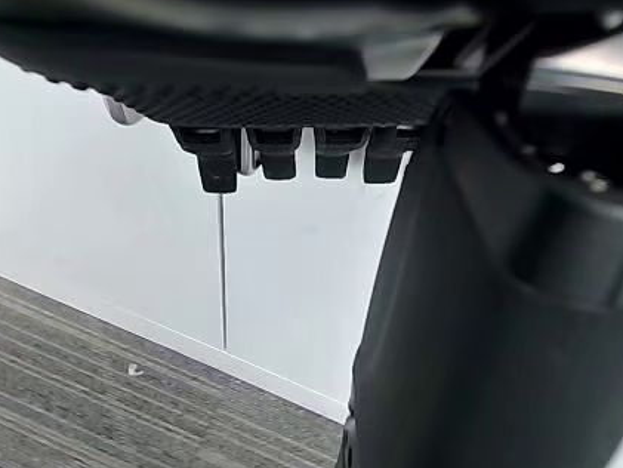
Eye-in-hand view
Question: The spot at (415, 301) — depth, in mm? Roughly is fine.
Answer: 53

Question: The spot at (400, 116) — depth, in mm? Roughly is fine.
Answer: 63

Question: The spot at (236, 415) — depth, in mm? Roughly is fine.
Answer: 594

